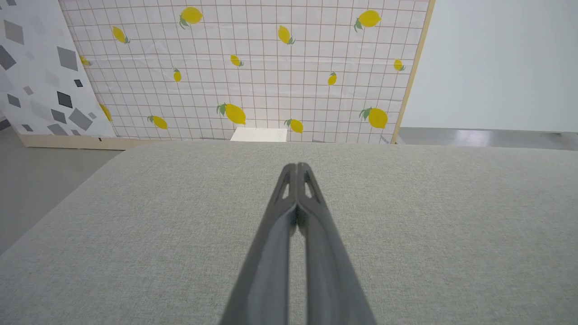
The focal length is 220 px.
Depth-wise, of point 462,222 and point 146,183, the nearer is point 462,222.
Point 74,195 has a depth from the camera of 13 inches.
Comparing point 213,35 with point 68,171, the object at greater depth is point 68,171.
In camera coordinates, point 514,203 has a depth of 11 inches.
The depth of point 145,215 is 11 inches.
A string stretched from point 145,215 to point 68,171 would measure 43 inches.
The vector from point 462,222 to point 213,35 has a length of 34 inches.
